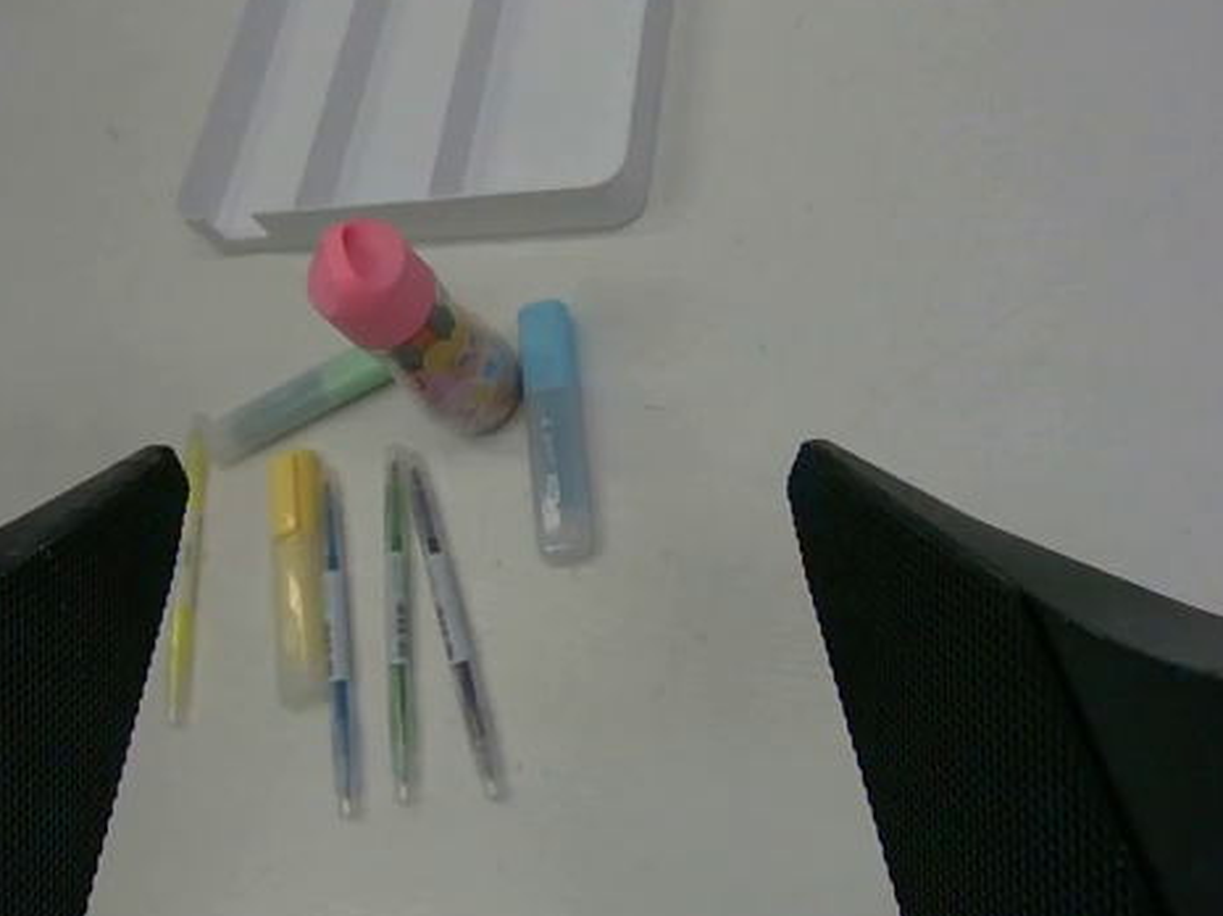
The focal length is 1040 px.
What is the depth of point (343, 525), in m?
0.478
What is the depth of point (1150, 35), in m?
0.435
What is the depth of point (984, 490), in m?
0.378
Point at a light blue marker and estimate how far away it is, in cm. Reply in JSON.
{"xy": [553, 425], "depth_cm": 45.0}
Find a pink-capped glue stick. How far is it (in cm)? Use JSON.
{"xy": [406, 322], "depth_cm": 39.0}
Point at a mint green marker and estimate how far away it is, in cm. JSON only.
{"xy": [301, 401], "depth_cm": 50.9}
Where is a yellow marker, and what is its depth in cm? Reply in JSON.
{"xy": [295, 569], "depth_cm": 47.0}
